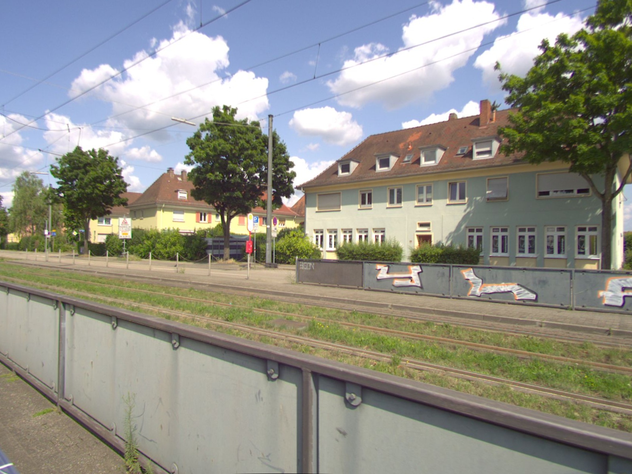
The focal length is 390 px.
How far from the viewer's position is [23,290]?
1364cm

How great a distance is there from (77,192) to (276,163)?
24614 mm

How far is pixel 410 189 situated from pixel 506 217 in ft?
20.9

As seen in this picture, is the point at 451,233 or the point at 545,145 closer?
the point at 545,145

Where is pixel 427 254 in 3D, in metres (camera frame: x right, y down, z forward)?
(6.39, 1.01, 23.24)

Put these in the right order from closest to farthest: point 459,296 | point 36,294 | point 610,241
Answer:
1. point 459,296
2. point 36,294
3. point 610,241

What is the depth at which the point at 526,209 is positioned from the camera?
23.7 m

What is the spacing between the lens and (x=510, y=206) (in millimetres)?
24188

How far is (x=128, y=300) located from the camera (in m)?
11.3

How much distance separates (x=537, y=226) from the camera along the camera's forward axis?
2332 centimetres

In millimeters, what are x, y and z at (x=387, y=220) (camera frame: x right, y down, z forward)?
(5118, -1159, 28942)

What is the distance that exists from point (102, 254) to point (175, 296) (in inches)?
1533

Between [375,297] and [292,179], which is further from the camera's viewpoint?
[292,179]

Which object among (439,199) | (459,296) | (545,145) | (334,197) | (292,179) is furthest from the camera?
(334,197)

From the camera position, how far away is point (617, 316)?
862 centimetres

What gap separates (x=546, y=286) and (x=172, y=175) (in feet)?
170

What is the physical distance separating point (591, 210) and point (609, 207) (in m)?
3.53

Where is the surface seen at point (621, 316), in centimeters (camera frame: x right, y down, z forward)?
(617, 157, 853)

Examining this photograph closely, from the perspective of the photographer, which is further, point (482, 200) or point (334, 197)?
point (334, 197)

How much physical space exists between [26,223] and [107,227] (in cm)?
2117

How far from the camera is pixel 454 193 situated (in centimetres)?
2715

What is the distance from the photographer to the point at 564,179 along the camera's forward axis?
22.7 m

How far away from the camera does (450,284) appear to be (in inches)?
417
